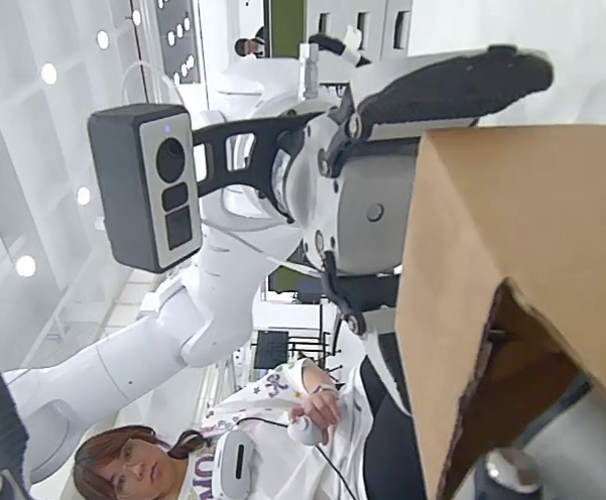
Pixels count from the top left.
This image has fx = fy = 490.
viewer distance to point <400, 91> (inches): 6
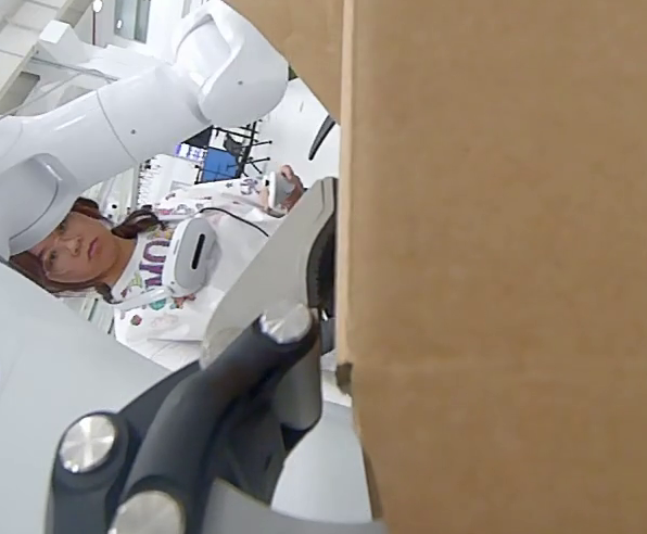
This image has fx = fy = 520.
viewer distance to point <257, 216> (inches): 42
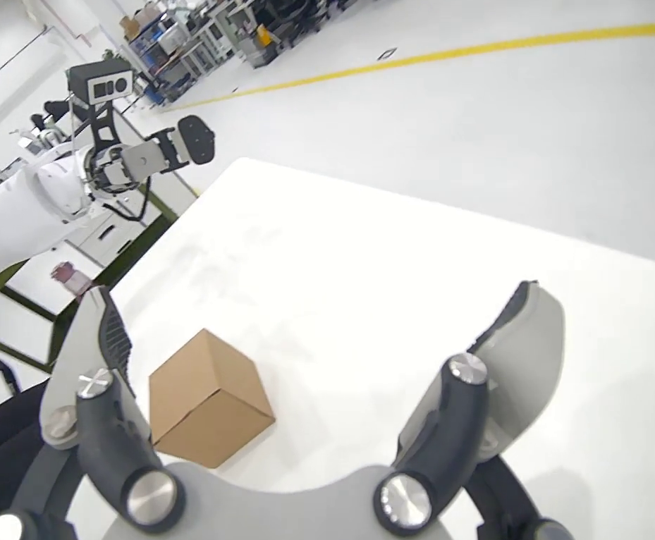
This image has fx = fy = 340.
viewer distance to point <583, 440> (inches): 8
